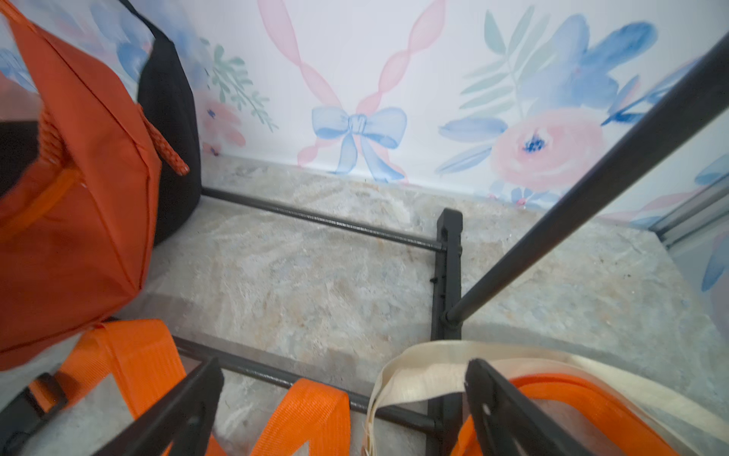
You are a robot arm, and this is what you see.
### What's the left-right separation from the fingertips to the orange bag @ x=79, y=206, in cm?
25.7 centimetres left

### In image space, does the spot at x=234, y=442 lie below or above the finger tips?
Below

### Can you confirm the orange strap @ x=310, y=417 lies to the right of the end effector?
No

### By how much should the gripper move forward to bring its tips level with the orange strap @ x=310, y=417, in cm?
5.7 centimetres

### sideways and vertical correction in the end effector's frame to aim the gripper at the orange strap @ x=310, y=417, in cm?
3.2 centimetres left, 12.9 centimetres down

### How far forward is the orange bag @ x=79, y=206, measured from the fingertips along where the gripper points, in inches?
6.3 inches

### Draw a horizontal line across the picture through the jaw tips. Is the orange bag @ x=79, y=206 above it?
Yes

